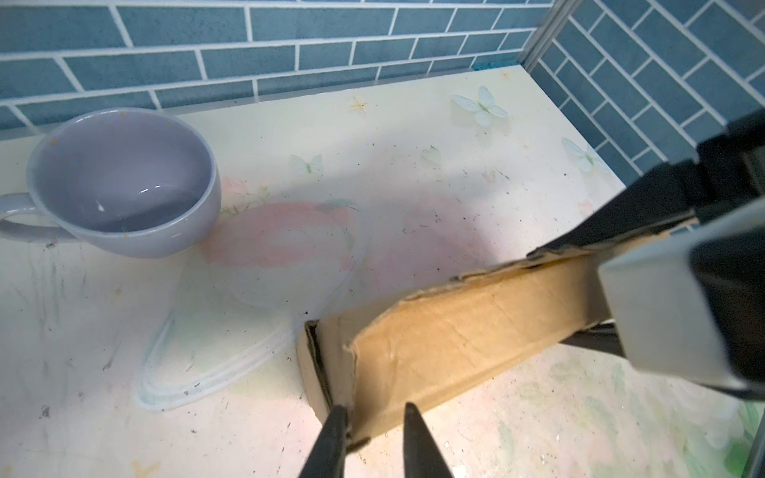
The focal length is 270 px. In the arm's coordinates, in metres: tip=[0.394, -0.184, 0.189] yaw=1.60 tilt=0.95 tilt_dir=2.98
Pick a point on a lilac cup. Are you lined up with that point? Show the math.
Lilac cup: at (124, 181)
Spot straight below the gripper: (367, 416)
Error right in the image ≈ -0.205 m
Error up in the image ≈ 0.188 m
Image right, in the arm's axes = (cos(yaw), sin(yaw)) = (cos(1.60), sin(1.60)) = (-0.029, 1.000)
Image up, in the arm's axes = (-sin(yaw), cos(yaw)) = (-1.000, -0.029)
Move = error right * image right + error up * image up = -0.205 * (-0.029, 1.000) + 0.188 * (-1.000, -0.029) = (-0.182, -0.210) m
Target = tip + move = (0.394, -0.184) + (-0.182, -0.210) = (0.212, -0.394) m
Distance to move = sqrt((-0.182)^2 + (-0.210)^2) = 0.278 m
Lined up (within 0.02 m)? 0.278 >= 0.02, so no
